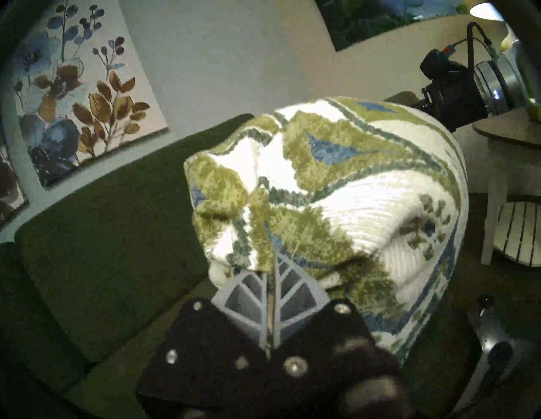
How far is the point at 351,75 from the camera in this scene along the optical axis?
135.1 cm

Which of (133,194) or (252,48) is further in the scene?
(252,48)

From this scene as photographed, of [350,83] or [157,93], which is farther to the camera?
[350,83]

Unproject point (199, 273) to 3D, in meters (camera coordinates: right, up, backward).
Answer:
(-0.211, -0.190, -0.600)

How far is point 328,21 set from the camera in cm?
120.7

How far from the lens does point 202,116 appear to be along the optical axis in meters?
1.075

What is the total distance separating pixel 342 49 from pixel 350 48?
0.060 meters

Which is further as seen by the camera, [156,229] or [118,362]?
[156,229]

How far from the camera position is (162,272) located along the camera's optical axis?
1.803 ft

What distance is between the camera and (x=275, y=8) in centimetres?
131.8

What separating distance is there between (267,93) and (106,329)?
1.496 m

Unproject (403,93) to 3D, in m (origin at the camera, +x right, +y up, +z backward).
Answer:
(0.383, 0.335, -0.522)

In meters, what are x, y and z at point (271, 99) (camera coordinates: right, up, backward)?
(0.010, 0.769, -1.375)

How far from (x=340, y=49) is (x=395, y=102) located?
113.9cm

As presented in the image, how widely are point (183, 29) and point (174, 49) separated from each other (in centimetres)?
14.8

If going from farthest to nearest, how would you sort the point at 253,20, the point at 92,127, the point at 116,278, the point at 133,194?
the point at 253,20
the point at 92,127
the point at 133,194
the point at 116,278

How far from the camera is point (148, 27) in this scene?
0.816 metres

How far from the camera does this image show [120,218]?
531 mm

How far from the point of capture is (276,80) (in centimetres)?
139.5

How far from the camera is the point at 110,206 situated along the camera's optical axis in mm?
528

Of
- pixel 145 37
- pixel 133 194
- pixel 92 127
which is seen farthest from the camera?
pixel 145 37

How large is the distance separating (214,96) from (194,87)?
0.396ft

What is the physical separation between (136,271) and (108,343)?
0.216 meters
